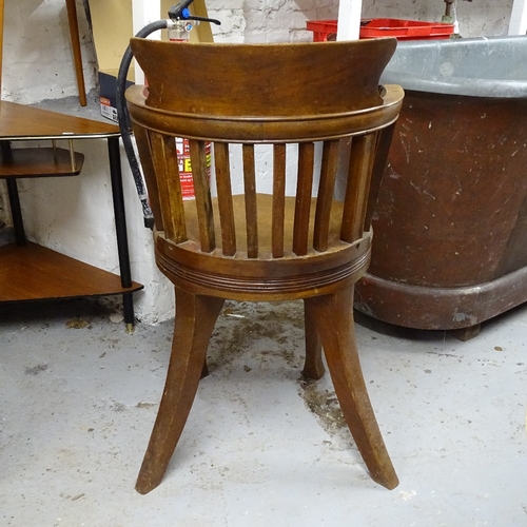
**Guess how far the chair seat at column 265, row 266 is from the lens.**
about 165.2 cm

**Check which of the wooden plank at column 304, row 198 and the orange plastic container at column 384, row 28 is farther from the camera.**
the orange plastic container

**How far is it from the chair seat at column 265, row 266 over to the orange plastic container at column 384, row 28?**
about 127.5 cm

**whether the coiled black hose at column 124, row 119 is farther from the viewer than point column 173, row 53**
yes

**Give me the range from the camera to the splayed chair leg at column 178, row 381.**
about 181.0 cm

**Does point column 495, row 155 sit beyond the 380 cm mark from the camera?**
no

